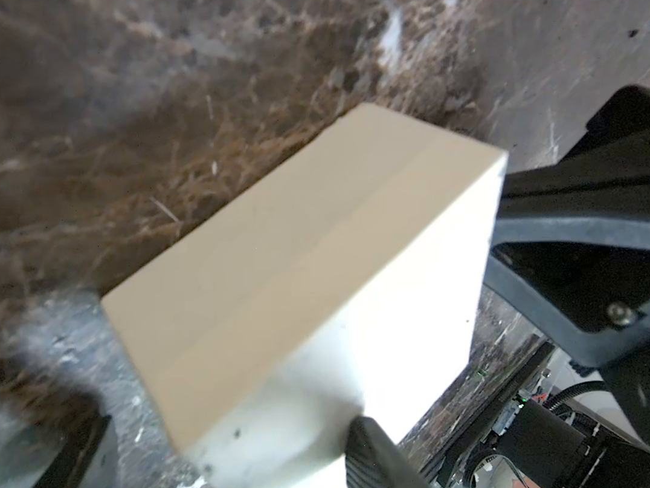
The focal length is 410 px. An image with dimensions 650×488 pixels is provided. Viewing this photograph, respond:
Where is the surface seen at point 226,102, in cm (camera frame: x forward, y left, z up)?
(7.9, 2.0, 2.7)

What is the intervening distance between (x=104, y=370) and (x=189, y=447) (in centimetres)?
3.8

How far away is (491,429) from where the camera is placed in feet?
1.536

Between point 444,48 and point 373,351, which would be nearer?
point 373,351

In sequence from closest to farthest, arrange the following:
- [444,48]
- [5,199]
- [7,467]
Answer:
[5,199], [7,467], [444,48]

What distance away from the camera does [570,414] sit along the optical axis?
1.546 feet

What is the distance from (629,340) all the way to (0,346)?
0.178 metres

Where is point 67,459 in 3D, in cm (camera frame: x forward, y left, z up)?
(7.1, 4.9, -3.9)

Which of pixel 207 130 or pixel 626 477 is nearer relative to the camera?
pixel 207 130

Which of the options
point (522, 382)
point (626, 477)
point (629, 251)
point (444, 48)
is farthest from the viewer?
point (522, 382)

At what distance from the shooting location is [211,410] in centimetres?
6.3

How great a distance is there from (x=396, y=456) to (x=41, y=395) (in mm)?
72

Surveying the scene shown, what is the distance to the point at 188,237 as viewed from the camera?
0.276ft

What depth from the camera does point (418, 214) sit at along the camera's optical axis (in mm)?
84

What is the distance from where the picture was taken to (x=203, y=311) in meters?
0.073

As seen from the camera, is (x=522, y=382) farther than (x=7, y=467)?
Yes

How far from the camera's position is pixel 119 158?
66 mm

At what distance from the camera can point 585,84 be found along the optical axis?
0.775 ft

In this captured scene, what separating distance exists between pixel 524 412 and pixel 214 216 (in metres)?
0.472

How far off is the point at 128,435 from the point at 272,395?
0.057 metres

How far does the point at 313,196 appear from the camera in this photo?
3.52 inches

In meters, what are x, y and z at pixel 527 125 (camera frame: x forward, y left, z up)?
(0.204, -0.086, 0.050)
